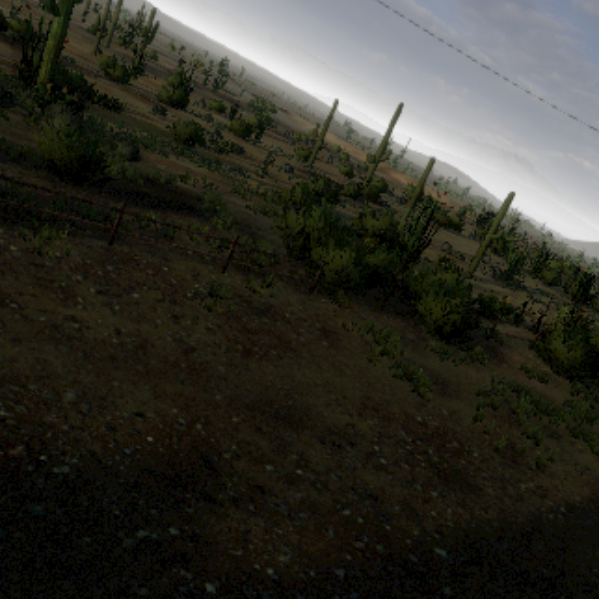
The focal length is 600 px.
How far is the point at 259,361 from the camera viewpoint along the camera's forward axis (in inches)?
433

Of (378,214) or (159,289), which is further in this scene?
(378,214)

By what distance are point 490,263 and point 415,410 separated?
39.9 meters

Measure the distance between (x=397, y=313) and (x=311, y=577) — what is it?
12386mm

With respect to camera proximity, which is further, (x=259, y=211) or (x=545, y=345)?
(x=259, y=211)

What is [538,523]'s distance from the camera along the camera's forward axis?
948 cm

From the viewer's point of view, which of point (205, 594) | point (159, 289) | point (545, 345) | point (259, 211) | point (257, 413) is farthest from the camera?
point (259, 211)

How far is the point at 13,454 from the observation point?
629cm

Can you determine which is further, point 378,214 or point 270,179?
point 378,214

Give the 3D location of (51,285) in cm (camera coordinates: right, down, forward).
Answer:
(-384, -18, 1040)

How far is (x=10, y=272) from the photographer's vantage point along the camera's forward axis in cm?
1030

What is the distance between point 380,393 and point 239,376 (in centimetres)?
327

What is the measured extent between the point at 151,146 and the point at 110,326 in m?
21.6

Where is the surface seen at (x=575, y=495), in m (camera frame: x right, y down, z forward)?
(5.67, 4.05, 11.26)

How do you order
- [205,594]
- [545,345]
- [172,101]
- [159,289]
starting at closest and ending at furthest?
[205,594]
[159,289]
[545,345]
[172,101]

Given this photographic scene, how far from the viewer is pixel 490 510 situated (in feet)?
30.4

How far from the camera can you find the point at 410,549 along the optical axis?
7390 millimetres

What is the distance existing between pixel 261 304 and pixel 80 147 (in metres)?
6.38

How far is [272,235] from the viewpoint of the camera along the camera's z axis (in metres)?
21.3

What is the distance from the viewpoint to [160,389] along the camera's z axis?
28.3ft

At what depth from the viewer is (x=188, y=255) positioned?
48.3 ft

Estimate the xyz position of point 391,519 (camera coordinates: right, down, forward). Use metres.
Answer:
(1.27, 3.03, 7.89)

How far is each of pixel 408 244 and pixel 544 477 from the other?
17.0 metres
